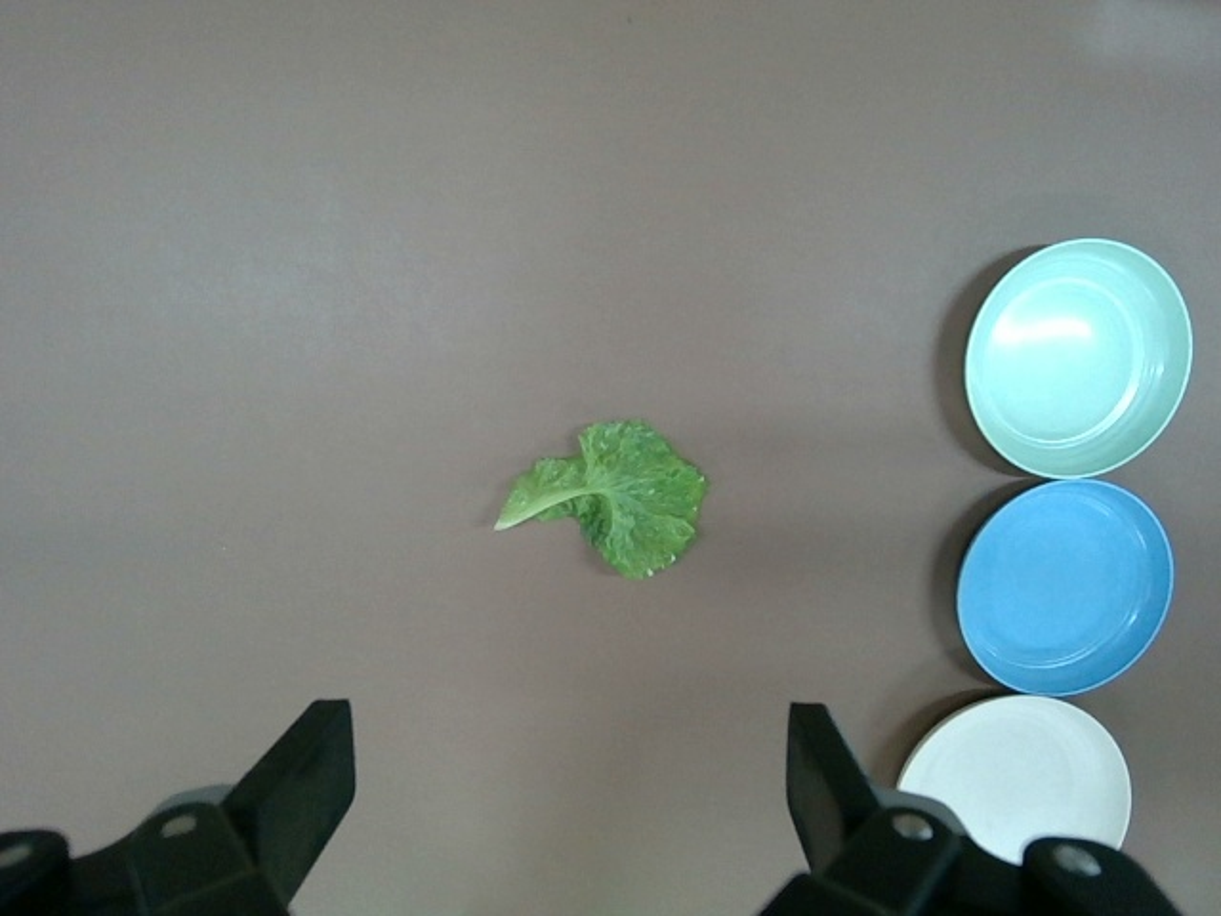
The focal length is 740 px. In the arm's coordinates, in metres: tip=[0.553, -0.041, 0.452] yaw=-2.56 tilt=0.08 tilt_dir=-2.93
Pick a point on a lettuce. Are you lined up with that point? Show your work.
Lettuce: at (634, 497)
Spot straight below the gripper: (563, 480)
Gap right in the image: about 0.057 m
Gap up in the image: about -0.016 m
Image right, in the arm's axes = (cos(yaw), sin(yaw)) = (cos(-2.56), sin(-2.56)) = (-0.836, -0.549)
Image up, in the arm's axes = (-sin(yaw), cos(yaw)) = (0.549, -0.836)
Move = gap right * image right + gap up * image up = 0.057 * (-0.836, -0.549) + (-0.016) * (0.549, -0.836) = (-0.056, -0.018) m
New position = tip + move = (0.553, -0.041) + (-0.056, -0.018) = (0.497, -0.059) m
Length of the move = sqrt((-0.056)^2 + (-0.018)^2) = 0.059 m
Lined up (within 0.02 m)? 0.059 >= 0.02, so no
